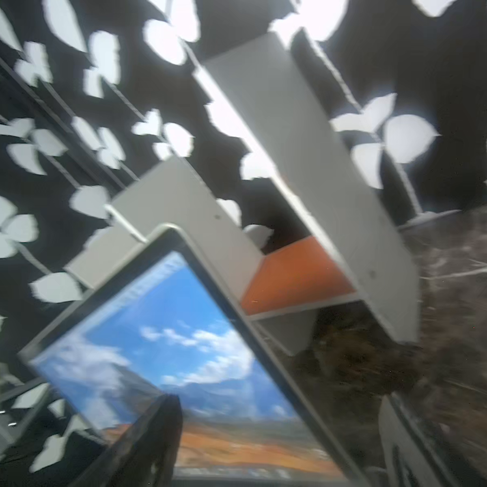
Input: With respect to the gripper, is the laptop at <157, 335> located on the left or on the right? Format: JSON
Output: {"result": "left"}
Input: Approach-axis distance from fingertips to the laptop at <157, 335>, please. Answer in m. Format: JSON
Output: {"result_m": 0.073}
